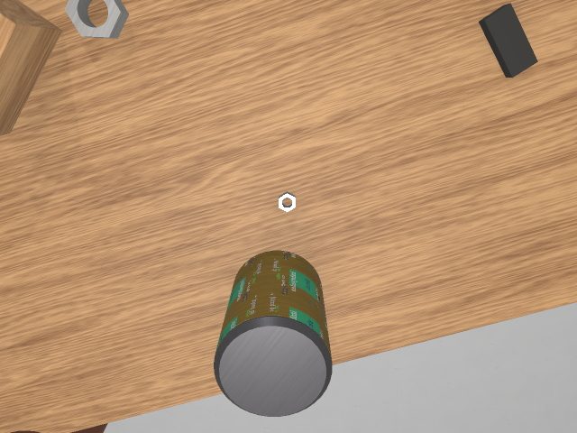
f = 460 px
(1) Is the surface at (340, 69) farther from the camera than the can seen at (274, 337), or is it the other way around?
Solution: surface at (340, 69)
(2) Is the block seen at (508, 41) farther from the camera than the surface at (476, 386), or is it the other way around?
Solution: surface at (476, 386)
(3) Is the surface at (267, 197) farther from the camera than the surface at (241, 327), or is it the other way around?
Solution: surface at (267, 197)
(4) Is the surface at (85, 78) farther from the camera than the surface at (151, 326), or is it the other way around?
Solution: surface at (151, 326)
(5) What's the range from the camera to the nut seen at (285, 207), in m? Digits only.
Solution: 0.360
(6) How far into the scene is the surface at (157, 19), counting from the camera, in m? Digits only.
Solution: 0.322
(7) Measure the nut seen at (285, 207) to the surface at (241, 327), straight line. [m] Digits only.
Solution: 0.114
